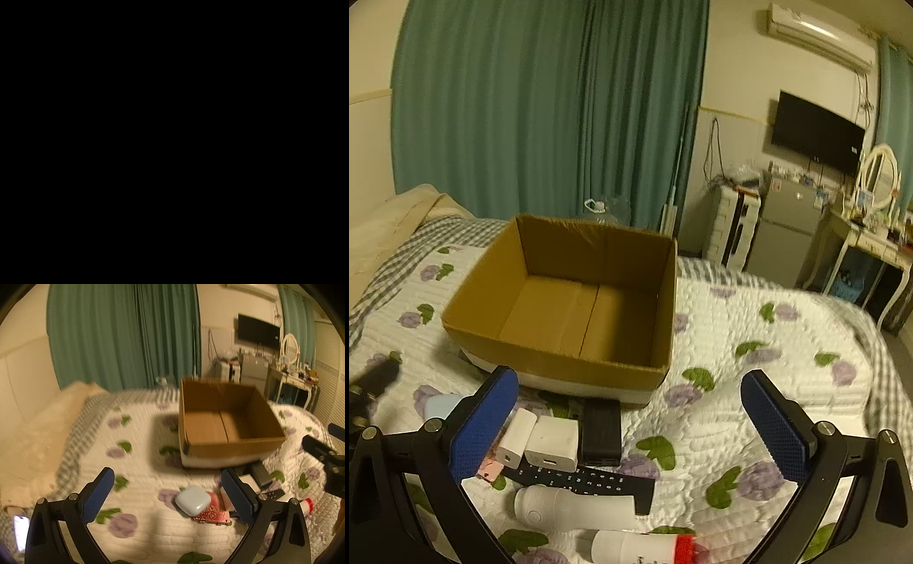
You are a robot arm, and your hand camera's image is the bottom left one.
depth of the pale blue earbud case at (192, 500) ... 179 mm
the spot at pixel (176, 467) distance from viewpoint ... 274 mm
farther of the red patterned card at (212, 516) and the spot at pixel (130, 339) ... The spot at pixel (130, 339)
